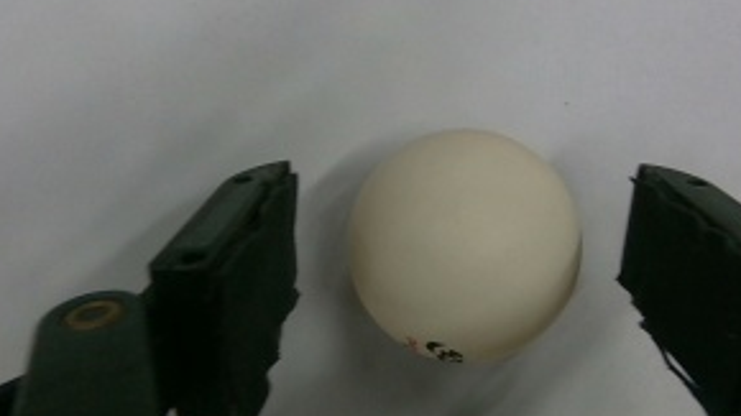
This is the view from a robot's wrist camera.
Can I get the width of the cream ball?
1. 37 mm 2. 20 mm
1
